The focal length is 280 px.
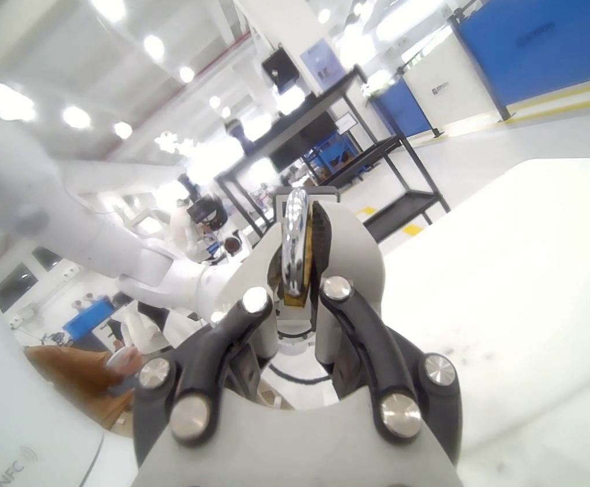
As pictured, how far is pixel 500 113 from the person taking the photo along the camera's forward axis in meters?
2.55

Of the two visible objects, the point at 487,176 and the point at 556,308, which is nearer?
the point at 556,308

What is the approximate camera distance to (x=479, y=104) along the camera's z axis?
276.2 centimetres

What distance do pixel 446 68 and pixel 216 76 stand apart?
4024mm

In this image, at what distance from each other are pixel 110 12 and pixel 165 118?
7.622 ft

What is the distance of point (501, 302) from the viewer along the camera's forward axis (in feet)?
1.10

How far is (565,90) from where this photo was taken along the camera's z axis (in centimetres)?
191.7

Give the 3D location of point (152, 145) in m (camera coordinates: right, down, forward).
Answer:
(-2.897, -1.997, 5.620)

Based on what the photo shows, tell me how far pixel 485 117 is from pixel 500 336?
347.6 centimetres

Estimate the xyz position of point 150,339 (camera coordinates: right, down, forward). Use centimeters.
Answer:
(-88.6, 58.6, 175.3)

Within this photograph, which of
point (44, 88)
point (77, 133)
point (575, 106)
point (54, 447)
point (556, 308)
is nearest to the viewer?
point (54, 447)

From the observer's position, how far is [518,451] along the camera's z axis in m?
0.21

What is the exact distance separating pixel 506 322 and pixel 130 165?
660.0cm

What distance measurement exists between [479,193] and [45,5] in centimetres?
415.0

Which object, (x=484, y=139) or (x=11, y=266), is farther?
(x=11, y=266)

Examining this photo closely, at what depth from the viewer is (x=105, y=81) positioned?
13.050 ft

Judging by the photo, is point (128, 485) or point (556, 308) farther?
point (556, 308)

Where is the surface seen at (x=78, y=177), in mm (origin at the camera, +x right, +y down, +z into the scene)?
(-3789, -1145, 4828)

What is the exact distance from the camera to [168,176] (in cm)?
611.9

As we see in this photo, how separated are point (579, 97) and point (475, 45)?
99.4 cm

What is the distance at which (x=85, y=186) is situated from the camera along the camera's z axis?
16.395 ft

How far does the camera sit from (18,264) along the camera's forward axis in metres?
4.70

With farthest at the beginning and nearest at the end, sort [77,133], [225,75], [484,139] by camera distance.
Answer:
[225,75], [77,133], [484,139]
